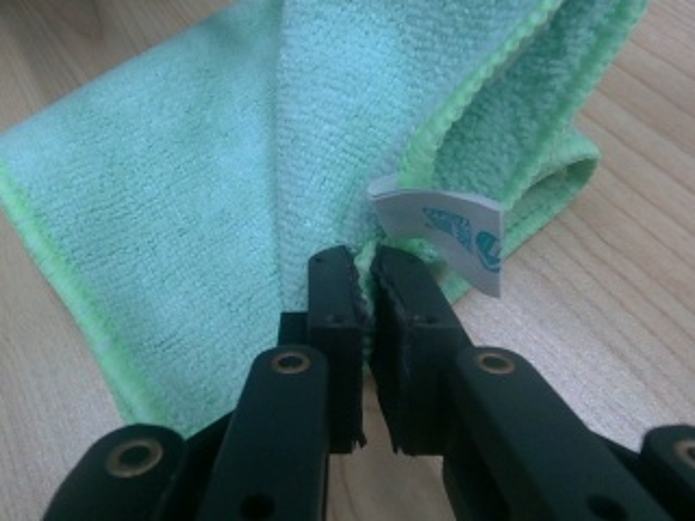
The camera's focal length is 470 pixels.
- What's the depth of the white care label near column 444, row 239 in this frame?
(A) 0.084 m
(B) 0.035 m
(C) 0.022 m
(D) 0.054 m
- (A) 0.084 m
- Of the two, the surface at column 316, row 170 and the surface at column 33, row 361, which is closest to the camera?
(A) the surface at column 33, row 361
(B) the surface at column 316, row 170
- (B) the surface at column 316, row 170
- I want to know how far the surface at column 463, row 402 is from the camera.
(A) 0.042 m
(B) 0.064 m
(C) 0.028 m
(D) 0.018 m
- (B) 0.064 m
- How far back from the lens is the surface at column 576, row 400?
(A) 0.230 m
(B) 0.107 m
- (B) 0.107 m
